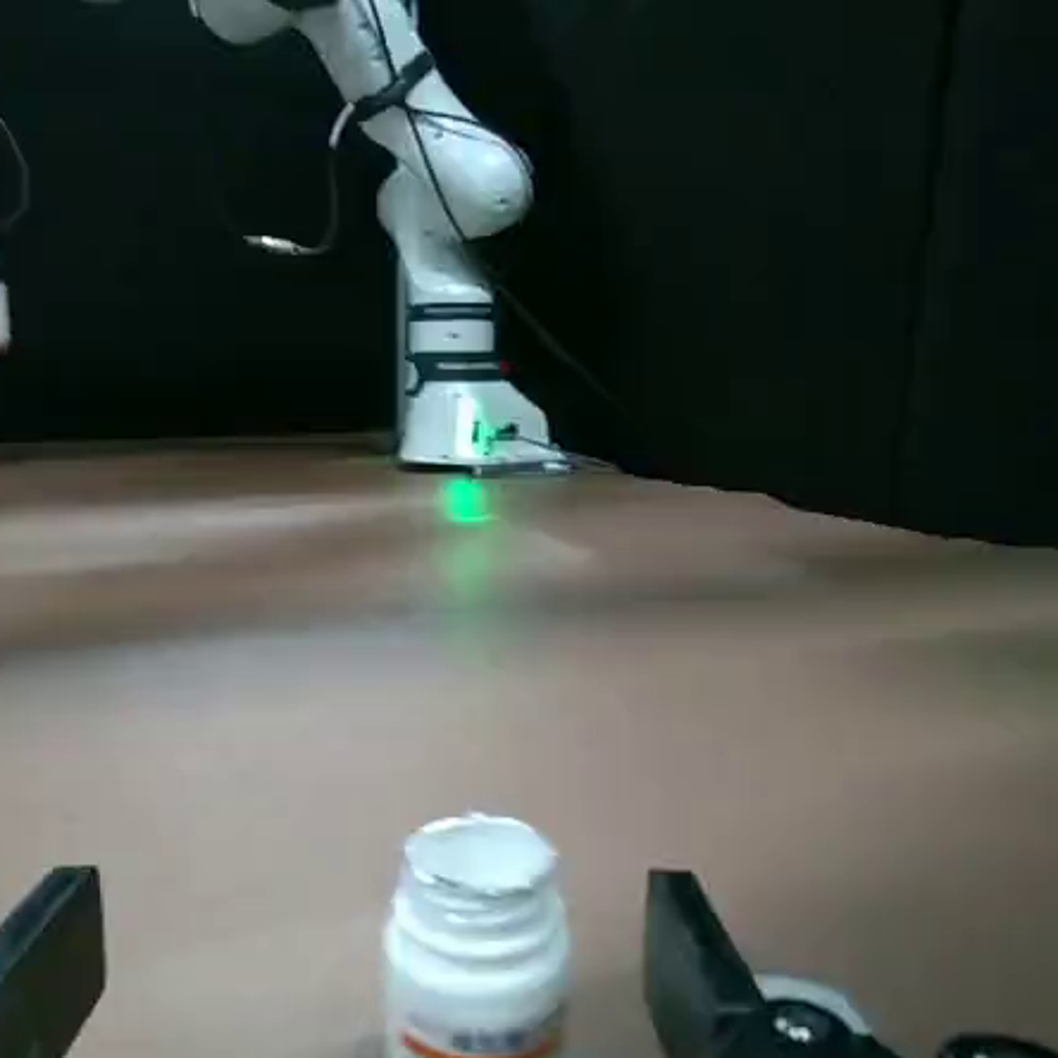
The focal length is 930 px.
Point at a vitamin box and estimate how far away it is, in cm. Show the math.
Pixel: (477, 982)
Edge pixels: (387, 976), (568, 976)
Apparent size = 568 - 387 = 181 px
True size: about 3.2 cm
Depth = focal length * true size / apparent size = 930 * 3.2 / 181 = 16.4 cm
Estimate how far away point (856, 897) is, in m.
0.24
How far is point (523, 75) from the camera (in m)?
1.38
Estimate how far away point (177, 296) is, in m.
1.67
